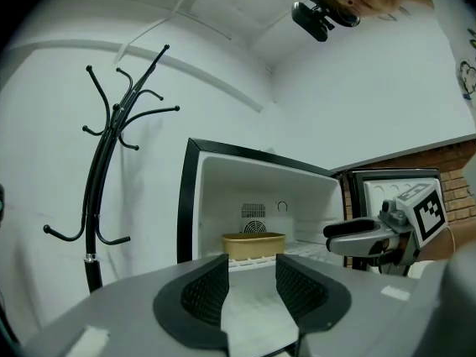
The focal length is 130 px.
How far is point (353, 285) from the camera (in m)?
0.043
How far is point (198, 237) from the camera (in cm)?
17.0
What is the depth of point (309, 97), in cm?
92.0
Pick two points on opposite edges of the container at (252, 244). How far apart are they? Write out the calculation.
Physical span ≈ 15.0 cm
Edges: (223, 247), (285, 244)
Span in the image = √((285 - 223)² + (247 - 244)²) = 62 px
